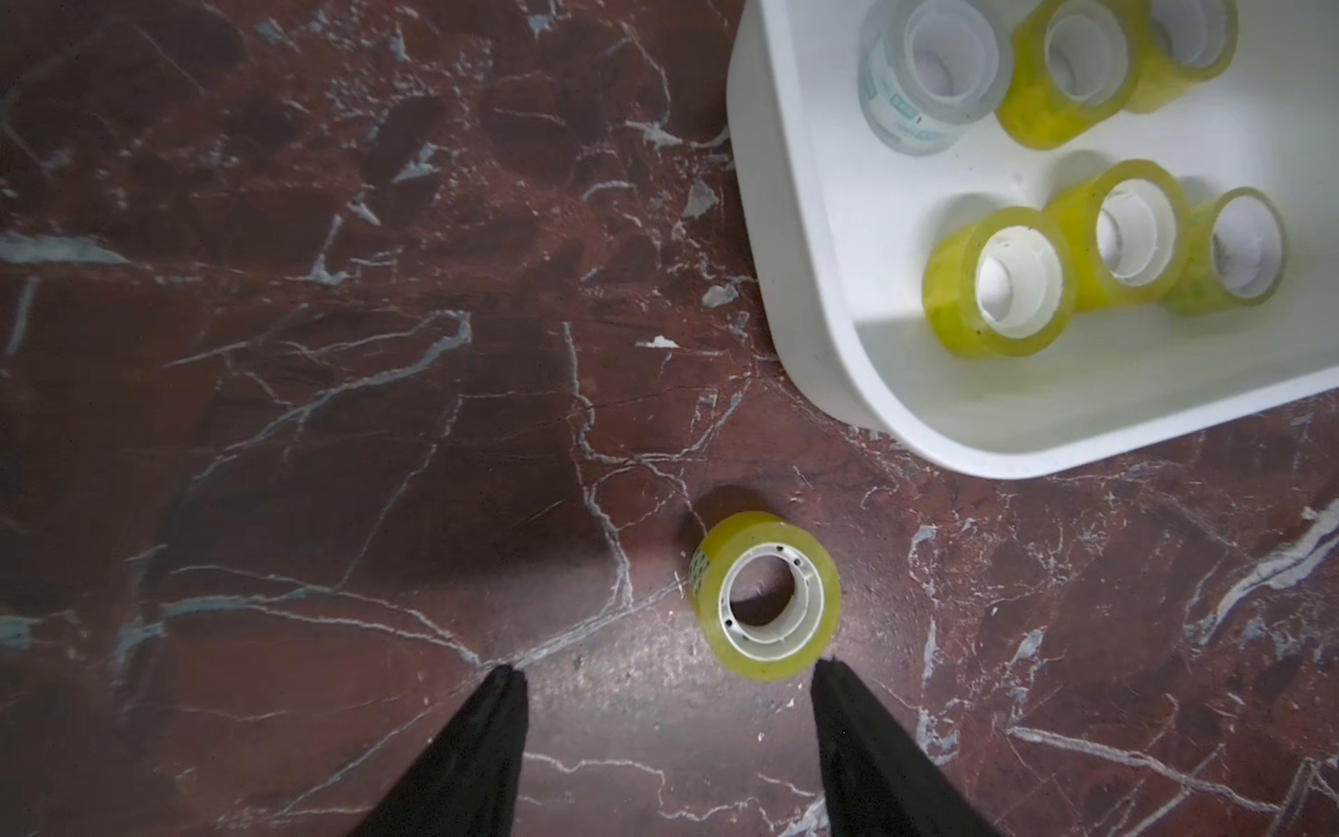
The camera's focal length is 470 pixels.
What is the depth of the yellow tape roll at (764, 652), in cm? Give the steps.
Real size ≈ 4.8 cm
Edge pixels: (698, 616), (836, 572)
Size in the image = √((836 - 698)² + (616 - 572)²) = 145 px
Depth = focal length × real size / size in the image = 470 × 4.8 / 145 = 15.6 cm
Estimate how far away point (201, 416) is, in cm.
14.1
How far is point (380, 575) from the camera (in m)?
0.149
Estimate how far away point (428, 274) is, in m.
0.151
